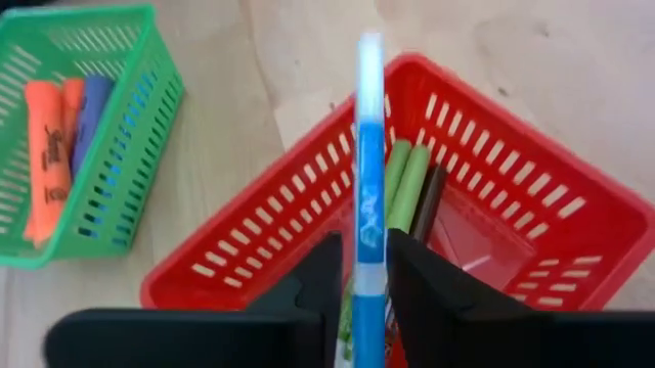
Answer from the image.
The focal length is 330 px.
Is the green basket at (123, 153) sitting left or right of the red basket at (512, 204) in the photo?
left

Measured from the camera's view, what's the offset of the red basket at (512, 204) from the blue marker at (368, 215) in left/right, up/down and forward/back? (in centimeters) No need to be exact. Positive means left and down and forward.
-7, 0, 5

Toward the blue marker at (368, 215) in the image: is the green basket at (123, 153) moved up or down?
down

